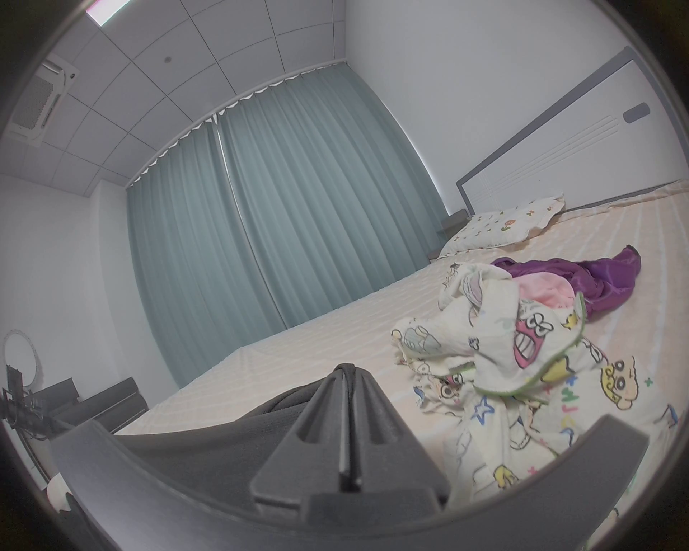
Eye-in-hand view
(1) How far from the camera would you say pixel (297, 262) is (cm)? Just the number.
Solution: 150.2
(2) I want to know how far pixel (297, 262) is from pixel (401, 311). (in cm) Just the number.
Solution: 111.5
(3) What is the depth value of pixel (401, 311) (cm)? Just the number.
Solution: 56.6
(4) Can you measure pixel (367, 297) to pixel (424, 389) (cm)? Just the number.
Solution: 91.8
